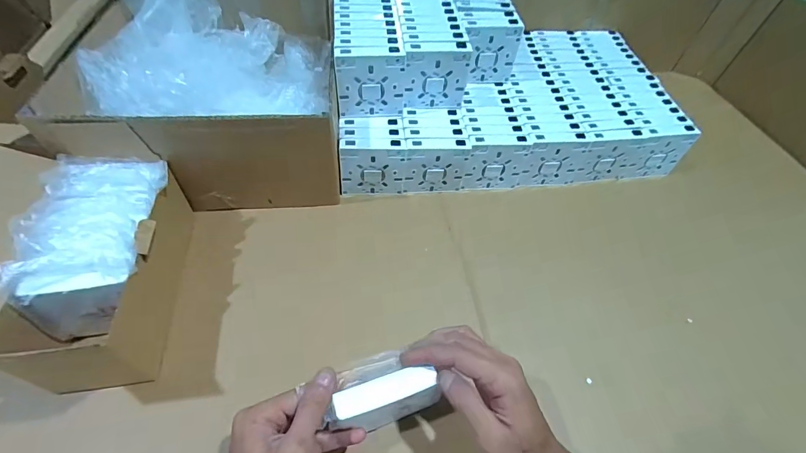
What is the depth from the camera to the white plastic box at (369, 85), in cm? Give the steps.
Opposite edges: (371, 46), (371, 115)
True span parallel to the image plane: about 8.9 cm
Span in the image = 115 - 46 = 69 px
Focal length: about 380 px
Distance from the camera = focal length * true span / span in the image = 380 * 8.9 / 69 = 49.0 cm
